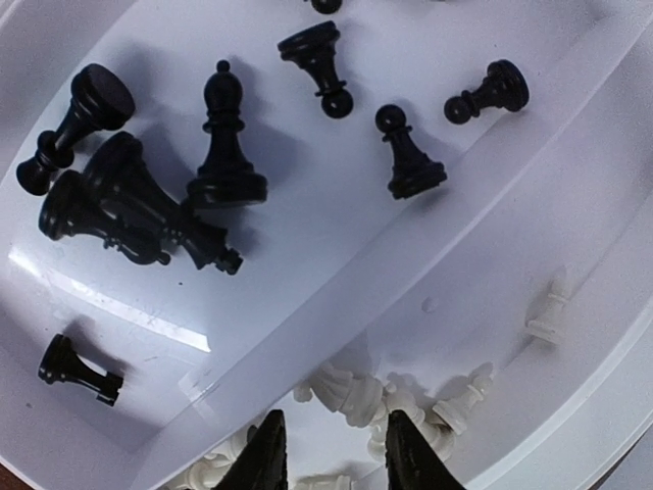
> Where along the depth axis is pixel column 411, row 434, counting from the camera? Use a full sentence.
The range from the camera to pixel column 411, row 434 is 76 millimeters.
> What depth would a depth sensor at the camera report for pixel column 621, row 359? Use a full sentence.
Looking through the camera, pixel column 621, row 359 is about 139 millimeters away.
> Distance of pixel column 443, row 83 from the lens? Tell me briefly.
Pixel column 443, row 83 sits 89 millimeters from the camera.
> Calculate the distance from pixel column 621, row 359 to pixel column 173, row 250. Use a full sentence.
The actual distance between pixel column 621, row 359 and pixel column 173, row 250 is close to 222 millimeters.
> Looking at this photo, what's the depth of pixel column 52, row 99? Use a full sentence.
The photo places pixel column 52, row 99 at a depth of 72 millimeters.
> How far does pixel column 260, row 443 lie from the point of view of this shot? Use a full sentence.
Along the camera's viewing axis, pixel column 260, row 443 is 72 millimeters out.
